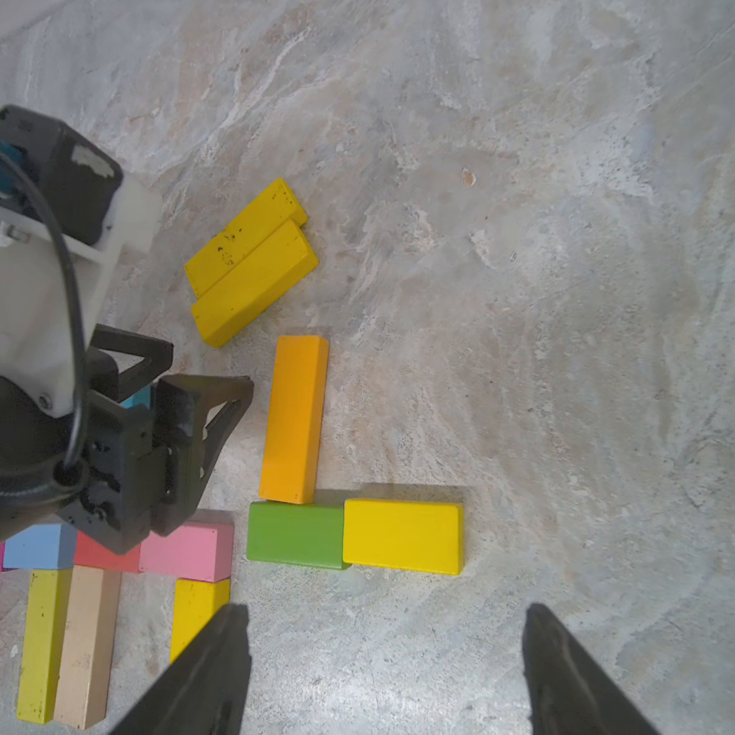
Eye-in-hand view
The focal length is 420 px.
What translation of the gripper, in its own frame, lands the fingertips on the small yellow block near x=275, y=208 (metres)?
Left: 0.071 metres / up: 0.058 metres / forward: 0.231 metres.
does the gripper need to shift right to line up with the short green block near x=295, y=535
Nope.
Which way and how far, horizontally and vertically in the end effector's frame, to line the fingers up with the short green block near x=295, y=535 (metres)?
Left: 0.047 metres / down: 0.086 metres.
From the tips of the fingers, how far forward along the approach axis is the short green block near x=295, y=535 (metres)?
0.108 metres.
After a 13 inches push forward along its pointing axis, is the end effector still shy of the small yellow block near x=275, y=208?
Nope.
